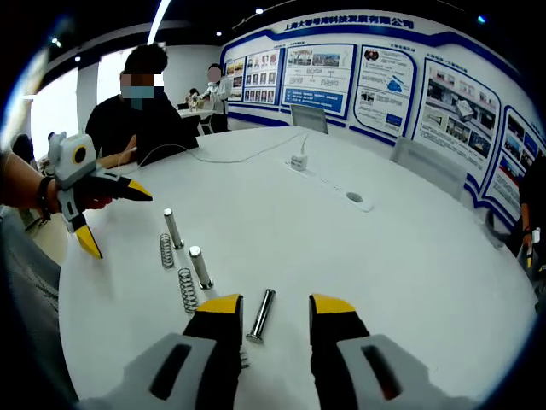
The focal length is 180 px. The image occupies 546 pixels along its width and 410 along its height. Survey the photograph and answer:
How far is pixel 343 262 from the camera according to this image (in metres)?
0.226

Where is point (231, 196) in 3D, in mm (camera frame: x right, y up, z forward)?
(-85, 29, 333)

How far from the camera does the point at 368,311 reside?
0.165 meters

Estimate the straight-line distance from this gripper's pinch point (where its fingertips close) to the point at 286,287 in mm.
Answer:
70

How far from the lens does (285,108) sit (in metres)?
2.541

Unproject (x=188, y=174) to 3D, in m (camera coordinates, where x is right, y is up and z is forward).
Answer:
(-0.216, 0.090, 0.397)

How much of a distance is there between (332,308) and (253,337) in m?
0.087

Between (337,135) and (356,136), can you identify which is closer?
(356,136)

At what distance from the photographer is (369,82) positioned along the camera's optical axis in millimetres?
1433

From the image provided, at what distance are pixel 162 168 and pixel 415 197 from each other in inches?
29.72

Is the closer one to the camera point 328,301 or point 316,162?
point 328,301

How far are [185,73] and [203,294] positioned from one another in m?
4.785

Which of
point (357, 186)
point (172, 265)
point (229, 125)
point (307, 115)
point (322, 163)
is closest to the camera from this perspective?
point (172, 265)

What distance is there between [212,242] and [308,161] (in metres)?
0.406

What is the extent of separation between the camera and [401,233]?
28.6cm

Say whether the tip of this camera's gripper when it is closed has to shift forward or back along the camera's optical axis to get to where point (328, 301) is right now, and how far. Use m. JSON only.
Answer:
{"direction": "back", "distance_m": 0.034}

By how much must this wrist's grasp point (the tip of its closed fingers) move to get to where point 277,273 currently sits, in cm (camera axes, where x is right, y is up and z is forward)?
(-0.2, -1.2, 8.0)

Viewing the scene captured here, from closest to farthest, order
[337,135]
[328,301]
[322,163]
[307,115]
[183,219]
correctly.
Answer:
[328,301]
[183,219]
[322,163]
[307,115]
[337,135]

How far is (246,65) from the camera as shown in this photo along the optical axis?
274.9cm

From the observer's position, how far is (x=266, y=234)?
258 mm

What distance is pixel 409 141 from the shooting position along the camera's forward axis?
2.174 ft

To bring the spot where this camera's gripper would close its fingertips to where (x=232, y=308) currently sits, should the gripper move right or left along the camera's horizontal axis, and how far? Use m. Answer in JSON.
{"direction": "left", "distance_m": 0.028}

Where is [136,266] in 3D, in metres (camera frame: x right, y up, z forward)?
(-0.186, -0.073, 0.178)

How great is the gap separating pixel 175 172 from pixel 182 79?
4389 mm

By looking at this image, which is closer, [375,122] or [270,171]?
[270,171]

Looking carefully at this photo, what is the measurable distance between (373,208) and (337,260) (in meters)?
0.188

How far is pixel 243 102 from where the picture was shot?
3246mm
